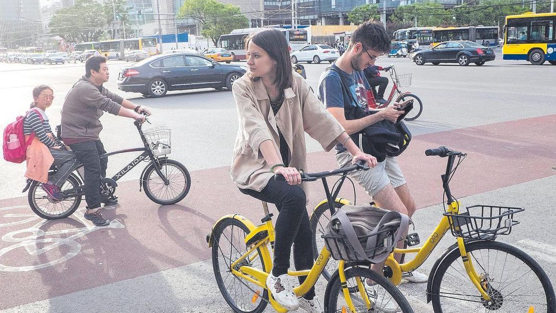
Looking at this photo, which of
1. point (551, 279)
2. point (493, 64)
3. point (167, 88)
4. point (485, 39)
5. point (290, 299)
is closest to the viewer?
point (290, 299)

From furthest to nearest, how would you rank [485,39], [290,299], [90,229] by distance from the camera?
[485,39] > [90,229] > [290,299]

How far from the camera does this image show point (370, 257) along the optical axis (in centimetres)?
240

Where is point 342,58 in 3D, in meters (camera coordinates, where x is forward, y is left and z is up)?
(3.36, -0.40, 0.61)

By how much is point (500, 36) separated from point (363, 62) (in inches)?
2884

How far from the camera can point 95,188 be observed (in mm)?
5341

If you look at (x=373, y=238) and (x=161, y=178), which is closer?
(x=373, y=238)

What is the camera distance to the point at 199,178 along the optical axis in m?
6.87

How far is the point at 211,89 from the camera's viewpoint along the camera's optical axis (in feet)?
65.6

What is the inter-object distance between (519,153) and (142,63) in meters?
13.2

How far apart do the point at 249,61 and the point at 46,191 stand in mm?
3472

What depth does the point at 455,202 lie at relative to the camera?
107 inches

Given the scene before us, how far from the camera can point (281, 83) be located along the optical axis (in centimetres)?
282

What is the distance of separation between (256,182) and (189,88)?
52.6 ft

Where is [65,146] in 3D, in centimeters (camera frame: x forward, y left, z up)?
(528, 212, 10)

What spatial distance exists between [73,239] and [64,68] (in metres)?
47.8

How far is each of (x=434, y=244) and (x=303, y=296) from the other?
773mm

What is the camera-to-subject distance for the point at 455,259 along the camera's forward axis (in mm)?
2667

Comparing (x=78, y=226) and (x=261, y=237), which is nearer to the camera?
(x=261, y=237)

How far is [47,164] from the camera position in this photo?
5089 mm

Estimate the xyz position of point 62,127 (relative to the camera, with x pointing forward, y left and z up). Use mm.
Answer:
(5332, 2170, 292)

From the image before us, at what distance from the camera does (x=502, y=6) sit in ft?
215

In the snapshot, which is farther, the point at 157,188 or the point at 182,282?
the point at 157,188
